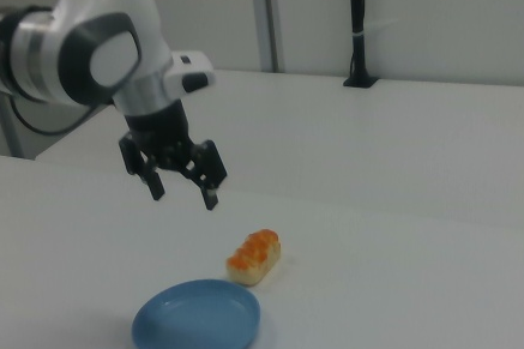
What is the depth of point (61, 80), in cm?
75.7
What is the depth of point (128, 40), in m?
0.792
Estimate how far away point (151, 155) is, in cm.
95.8
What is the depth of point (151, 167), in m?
0.979
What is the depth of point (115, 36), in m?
0.773
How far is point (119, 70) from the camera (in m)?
0.789
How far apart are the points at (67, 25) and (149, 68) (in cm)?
12.1
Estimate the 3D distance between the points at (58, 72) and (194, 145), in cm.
22.9
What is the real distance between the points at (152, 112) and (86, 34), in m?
0.171
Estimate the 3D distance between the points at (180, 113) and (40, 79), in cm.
19.9
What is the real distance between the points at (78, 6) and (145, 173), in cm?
28.5
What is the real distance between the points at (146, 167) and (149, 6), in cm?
23.3
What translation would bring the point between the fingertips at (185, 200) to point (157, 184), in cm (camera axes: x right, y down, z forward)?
-4.0, -2.4, 1.0
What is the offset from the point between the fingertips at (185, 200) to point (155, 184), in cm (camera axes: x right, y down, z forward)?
-4.3, -2.4, 0.5
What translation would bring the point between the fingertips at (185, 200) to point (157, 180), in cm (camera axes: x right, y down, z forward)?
-4.0, -2.9, 0.9
